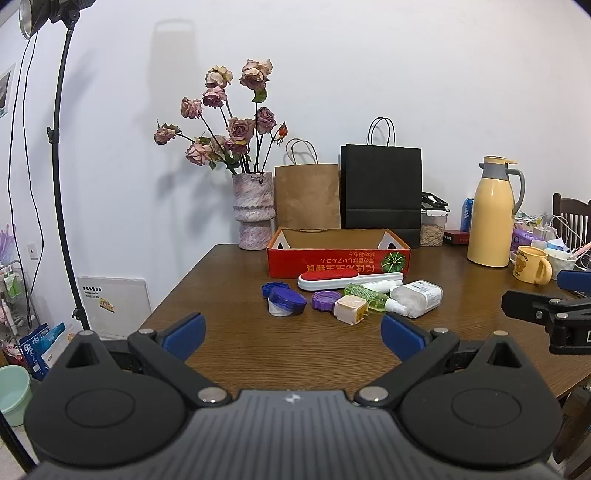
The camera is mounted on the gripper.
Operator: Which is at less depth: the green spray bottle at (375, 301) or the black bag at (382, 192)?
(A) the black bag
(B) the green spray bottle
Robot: (B) the green spray bottle
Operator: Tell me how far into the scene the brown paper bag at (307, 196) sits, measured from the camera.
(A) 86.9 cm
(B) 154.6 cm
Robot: (A) 86.9 cm
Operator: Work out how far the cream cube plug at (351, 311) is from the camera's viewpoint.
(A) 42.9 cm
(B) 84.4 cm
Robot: (A) 42.9 cm
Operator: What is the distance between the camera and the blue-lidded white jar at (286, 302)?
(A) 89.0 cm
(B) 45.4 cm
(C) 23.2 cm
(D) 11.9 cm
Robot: (B) 45.4 cm
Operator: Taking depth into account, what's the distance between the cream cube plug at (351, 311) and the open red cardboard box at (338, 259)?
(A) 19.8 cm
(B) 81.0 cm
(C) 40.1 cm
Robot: (A) 19.8 cm
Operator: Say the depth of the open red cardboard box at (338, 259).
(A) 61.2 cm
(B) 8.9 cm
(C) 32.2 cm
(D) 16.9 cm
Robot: (A) 61.2 cm
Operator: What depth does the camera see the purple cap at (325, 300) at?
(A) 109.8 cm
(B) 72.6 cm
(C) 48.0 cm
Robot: (C) 48.0 cm
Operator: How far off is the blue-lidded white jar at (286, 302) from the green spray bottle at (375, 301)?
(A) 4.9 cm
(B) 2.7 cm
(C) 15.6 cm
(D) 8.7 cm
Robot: (C) 15.6 cm
